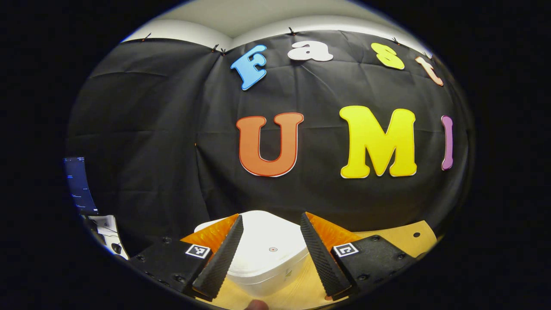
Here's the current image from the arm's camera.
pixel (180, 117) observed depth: 574 mm
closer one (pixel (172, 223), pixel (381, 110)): pixel (381, 110)
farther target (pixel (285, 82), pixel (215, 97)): pixel (215, 97)
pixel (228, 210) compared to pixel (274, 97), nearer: pixel (274, 97)
